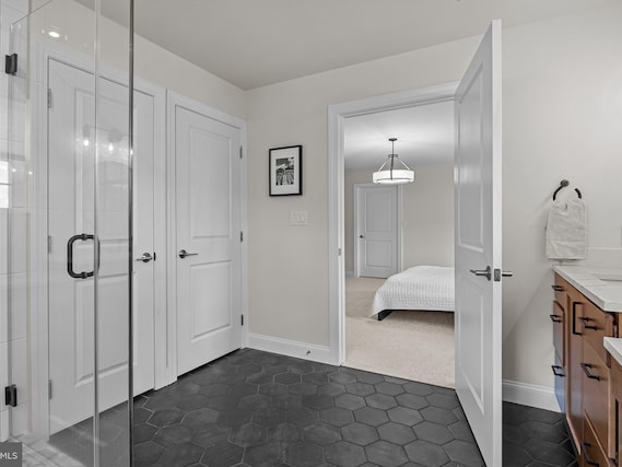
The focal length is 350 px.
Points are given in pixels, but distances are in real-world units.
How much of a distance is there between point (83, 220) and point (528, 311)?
8.30 feet

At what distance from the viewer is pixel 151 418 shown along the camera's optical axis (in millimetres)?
2082

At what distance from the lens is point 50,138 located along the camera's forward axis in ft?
4.75

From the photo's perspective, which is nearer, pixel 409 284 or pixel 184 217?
pixel 184 217

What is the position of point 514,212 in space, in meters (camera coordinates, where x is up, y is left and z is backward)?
(0.13, -1.31, -2.34)

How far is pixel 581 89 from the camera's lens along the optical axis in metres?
2.19

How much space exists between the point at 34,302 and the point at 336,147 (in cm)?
226

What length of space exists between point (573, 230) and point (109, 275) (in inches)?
96.5

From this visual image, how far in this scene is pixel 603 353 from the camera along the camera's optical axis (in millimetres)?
1240

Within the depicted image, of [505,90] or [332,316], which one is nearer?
[505,90]

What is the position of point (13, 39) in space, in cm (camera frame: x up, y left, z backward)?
(88, 135, -155)

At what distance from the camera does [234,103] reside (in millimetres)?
3231

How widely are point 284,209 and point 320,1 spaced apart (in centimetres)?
163

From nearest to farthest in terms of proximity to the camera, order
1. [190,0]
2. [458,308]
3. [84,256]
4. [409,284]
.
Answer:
[84,256] → [190,0] → [458,308] → [409,284]

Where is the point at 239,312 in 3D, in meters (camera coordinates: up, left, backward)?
(-0.74, 0.67, -3.30)

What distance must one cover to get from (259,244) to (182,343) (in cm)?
111

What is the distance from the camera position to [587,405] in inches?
56.7

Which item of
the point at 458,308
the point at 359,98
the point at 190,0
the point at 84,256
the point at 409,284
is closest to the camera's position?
the point at 84,256

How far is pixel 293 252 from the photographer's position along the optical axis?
124 inches

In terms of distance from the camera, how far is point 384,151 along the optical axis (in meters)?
5.94

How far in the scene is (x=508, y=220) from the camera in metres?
2.35

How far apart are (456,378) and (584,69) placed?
2.09 m
